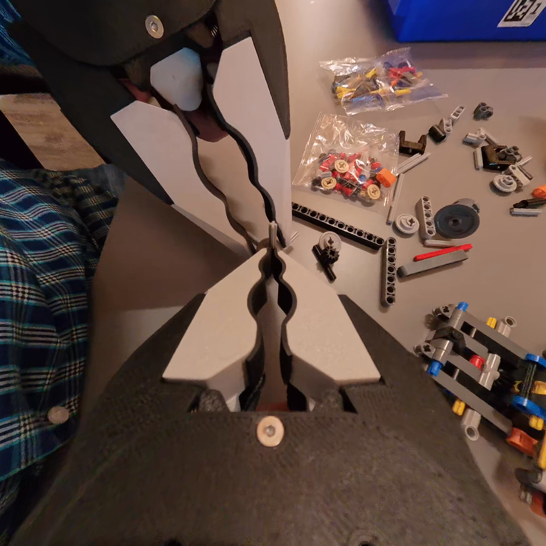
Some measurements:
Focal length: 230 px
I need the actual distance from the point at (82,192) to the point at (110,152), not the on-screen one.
0.210 metres
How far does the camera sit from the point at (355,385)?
0.063 metres
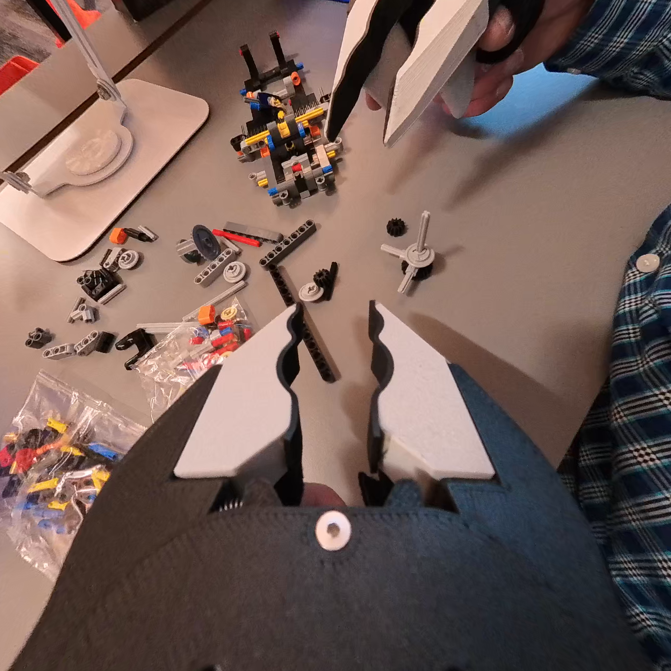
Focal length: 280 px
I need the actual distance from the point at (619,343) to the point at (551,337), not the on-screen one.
0.030 metres
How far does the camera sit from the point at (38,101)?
0.372 metres
